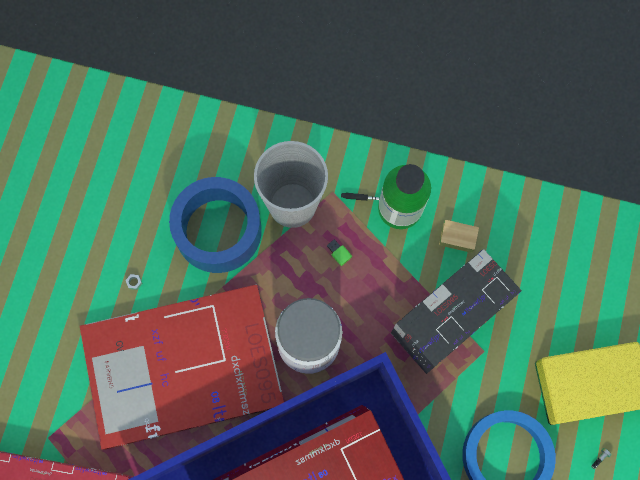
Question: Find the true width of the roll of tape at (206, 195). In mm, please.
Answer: The roll of tape at (206, 195) measures 101 mm across.

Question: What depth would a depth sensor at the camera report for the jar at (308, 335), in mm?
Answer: Measured from the camera, the jar at (308, 335) is 949 mm away.

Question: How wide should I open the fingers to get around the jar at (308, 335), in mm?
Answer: The physical width of the jar at (308, 335) comes out to 69 mm.

